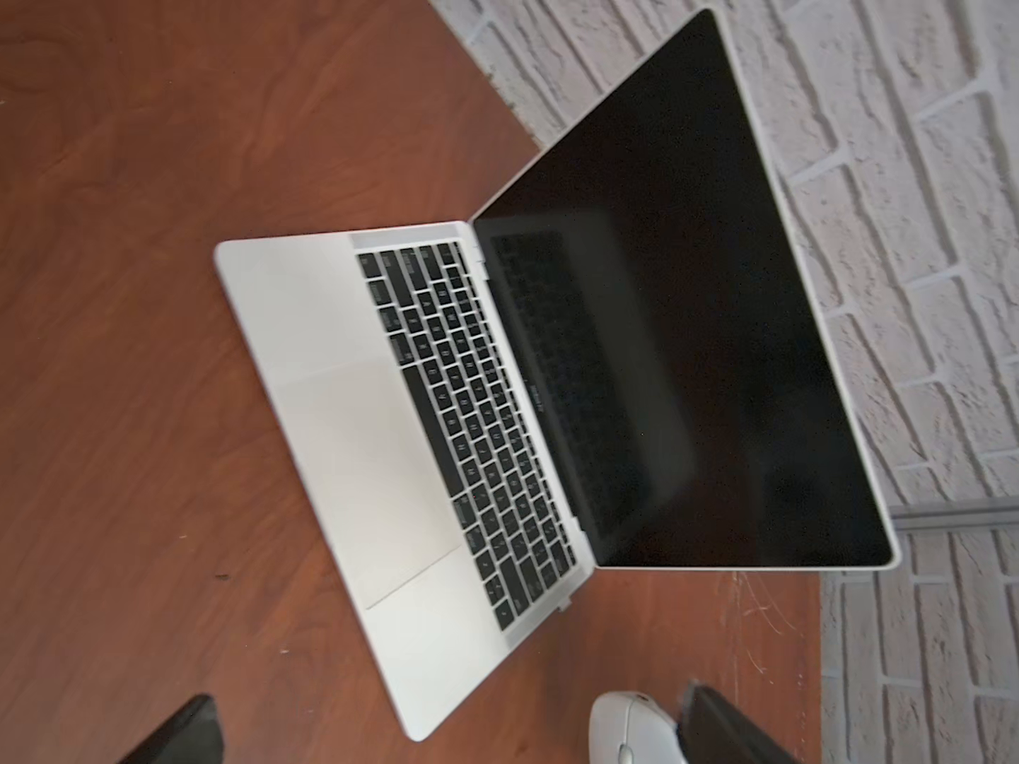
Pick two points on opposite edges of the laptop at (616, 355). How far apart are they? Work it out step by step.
Real size: about 30.4 cm
Endpoints: (299, 473), (805, 285)
Apparent size = sqrt((805 - 299)^2 + (473 - 285)^2) = 540 px
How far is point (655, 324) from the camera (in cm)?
32.4
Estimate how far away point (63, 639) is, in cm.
20.9
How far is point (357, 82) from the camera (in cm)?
36.3
